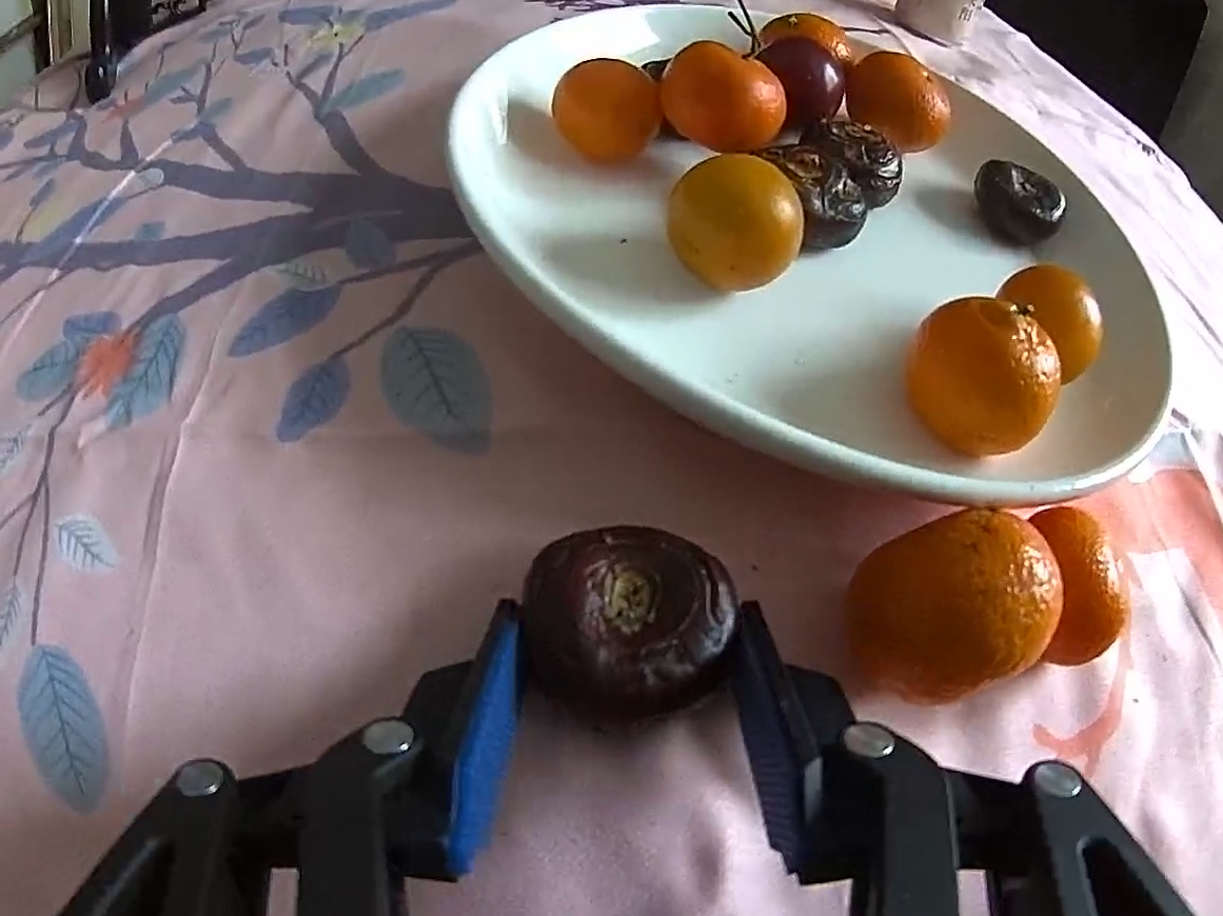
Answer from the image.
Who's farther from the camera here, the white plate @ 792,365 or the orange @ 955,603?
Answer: The white plate.
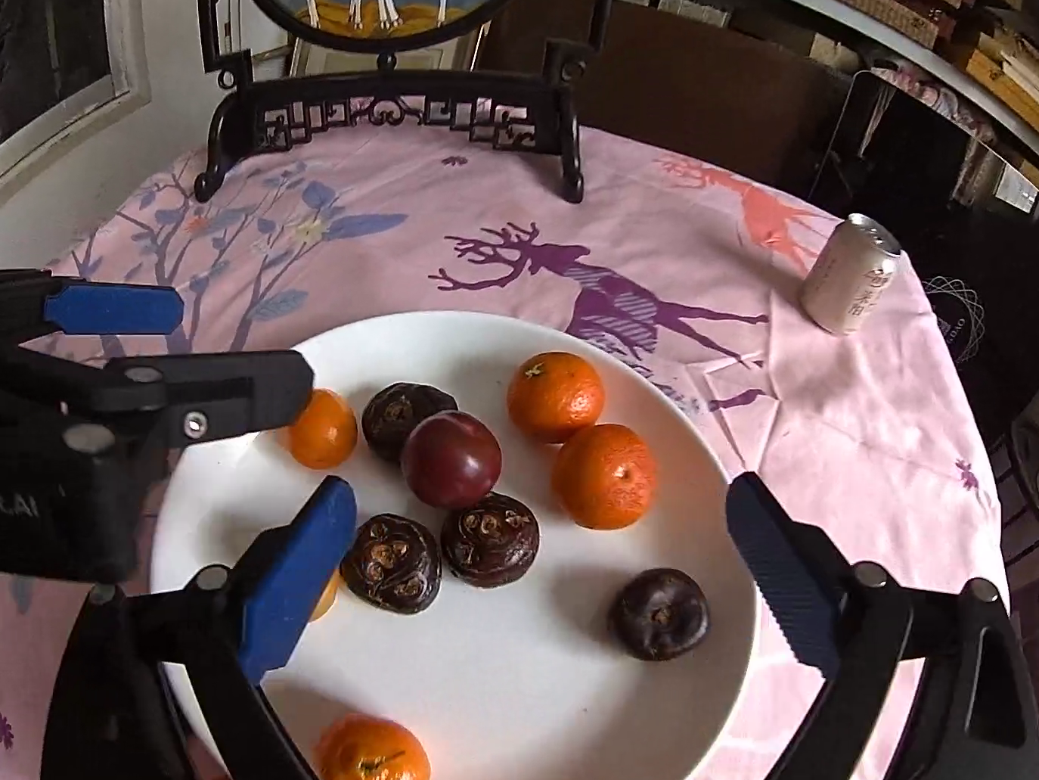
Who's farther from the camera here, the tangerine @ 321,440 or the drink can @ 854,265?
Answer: The drink can.
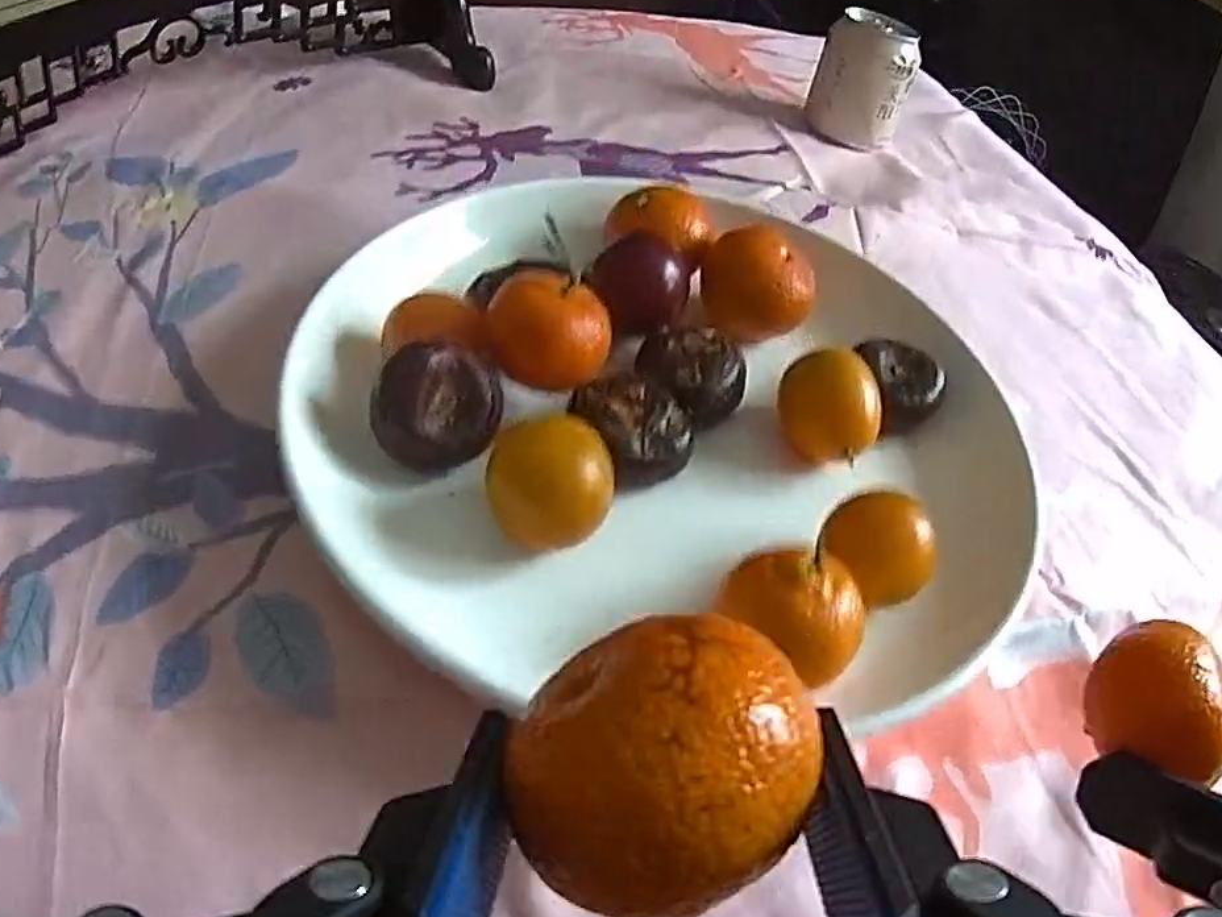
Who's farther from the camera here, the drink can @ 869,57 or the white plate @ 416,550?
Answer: The drink can.
